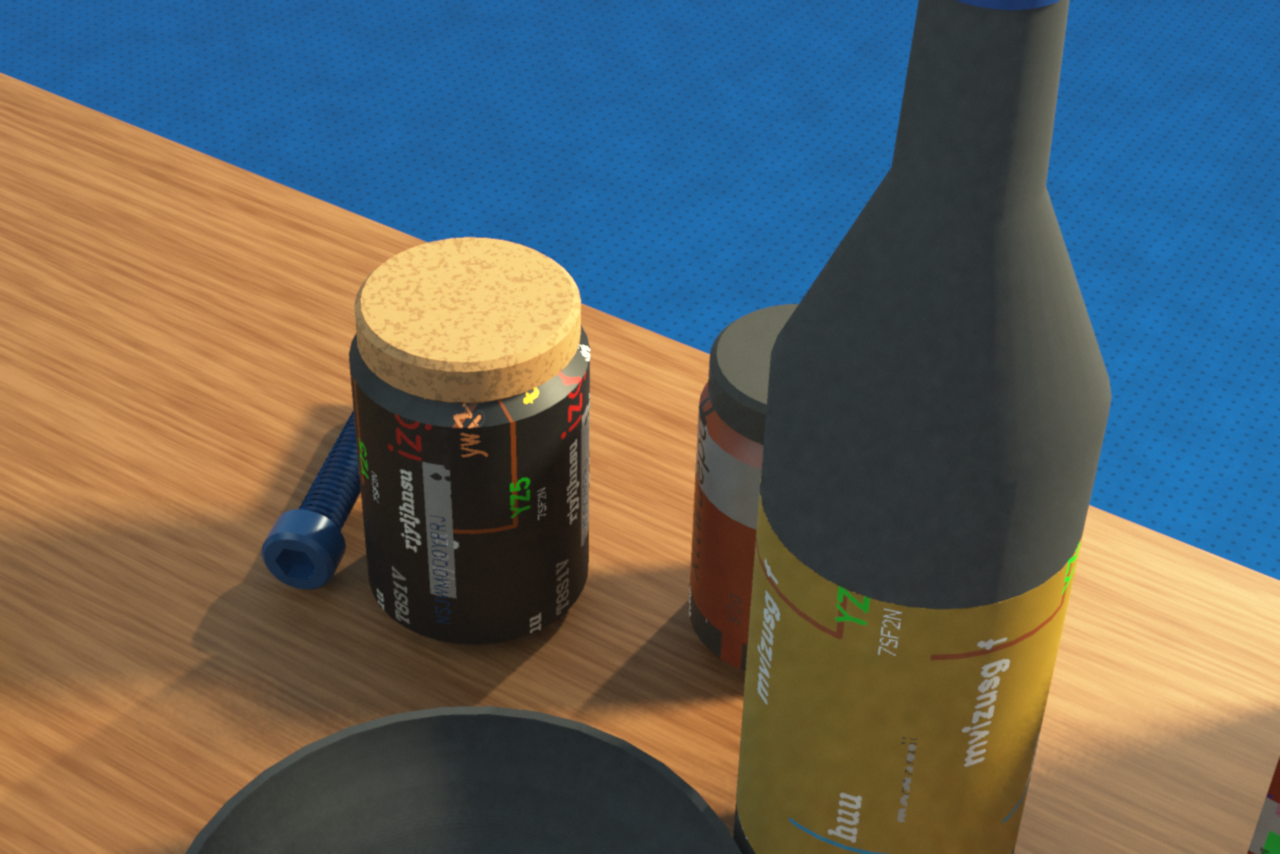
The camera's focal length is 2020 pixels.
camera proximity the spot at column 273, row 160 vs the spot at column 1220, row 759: spot at column 1220, row 759
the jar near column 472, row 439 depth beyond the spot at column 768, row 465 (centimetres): 12
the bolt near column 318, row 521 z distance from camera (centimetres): 65
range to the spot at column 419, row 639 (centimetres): 64
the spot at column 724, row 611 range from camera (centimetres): 62
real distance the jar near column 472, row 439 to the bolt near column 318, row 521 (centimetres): 9
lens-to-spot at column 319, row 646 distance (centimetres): 64
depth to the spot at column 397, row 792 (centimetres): 57
